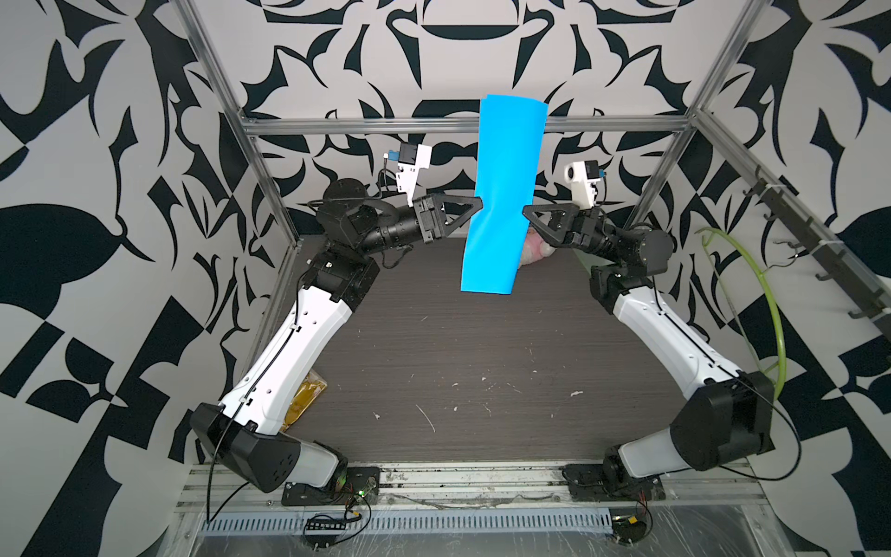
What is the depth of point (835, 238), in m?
0.603
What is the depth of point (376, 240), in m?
0.509
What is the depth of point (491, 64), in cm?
83.7
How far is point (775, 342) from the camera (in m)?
0.655
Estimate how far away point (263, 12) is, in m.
0.752
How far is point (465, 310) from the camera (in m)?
1.037
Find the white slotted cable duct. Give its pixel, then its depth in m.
(239, 526), 0.708 m
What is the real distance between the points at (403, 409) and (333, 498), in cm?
23.9
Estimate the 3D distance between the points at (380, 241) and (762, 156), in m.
0.826
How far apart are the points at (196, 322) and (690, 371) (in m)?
0.953
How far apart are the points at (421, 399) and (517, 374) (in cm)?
25.7
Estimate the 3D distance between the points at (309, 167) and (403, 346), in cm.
59.4
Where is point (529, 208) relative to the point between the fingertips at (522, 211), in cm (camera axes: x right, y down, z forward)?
1.1, -0.4, -0.2
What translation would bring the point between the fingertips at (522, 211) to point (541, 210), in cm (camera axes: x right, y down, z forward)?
3.0, -0.1, -0.1
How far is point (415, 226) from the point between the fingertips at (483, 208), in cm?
11.0
